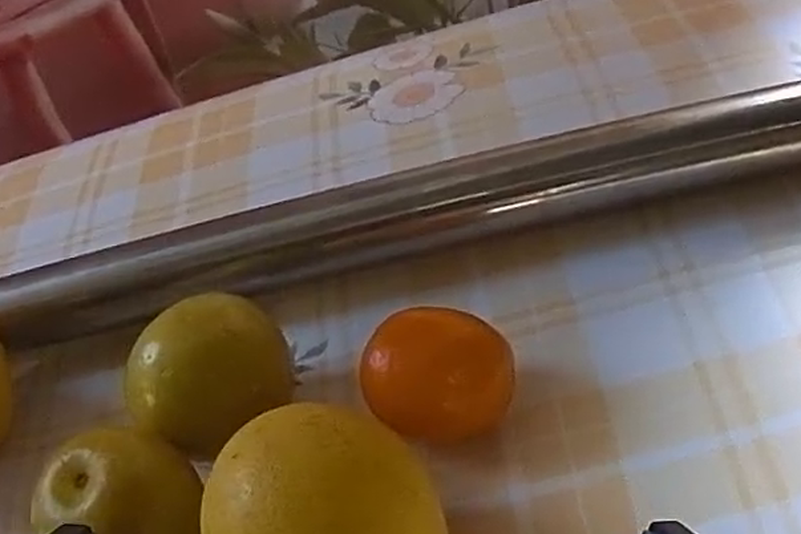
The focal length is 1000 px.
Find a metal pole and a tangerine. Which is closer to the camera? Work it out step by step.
Metal pole: pixel (545, 183), depth ≈ 29.9 cm
Tangerine: pixel (437, 372), depth ≈ 25.3 cm
Depths: 25.3 < 29.9
Answer: tangerine
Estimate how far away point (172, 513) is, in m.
0.239
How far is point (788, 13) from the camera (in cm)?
36.6
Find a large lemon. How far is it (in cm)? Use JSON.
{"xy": [323, 528], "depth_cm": 20.3}
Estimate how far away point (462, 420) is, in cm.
25.5
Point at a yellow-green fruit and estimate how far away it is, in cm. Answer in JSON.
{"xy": [121, 513], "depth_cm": 23.3}
